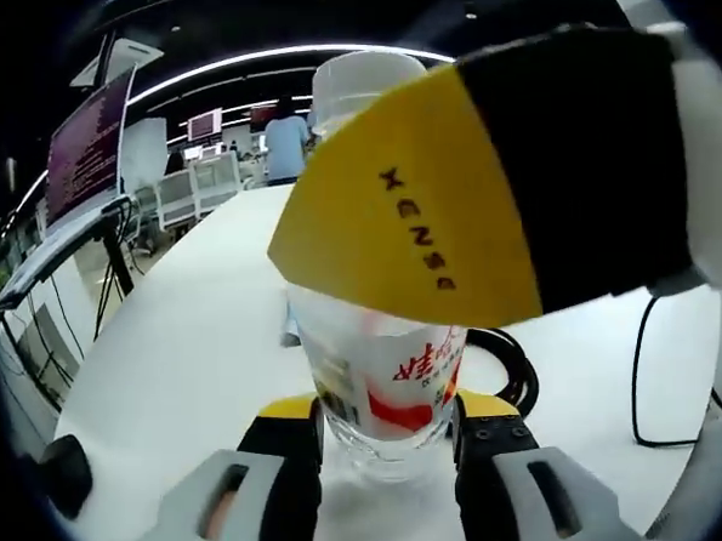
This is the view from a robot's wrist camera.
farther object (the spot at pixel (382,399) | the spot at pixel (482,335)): The spot at pixel (482,335)
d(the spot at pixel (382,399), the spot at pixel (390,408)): 0.5 centimetres
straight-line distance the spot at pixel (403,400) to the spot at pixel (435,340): 2.4 centimetres
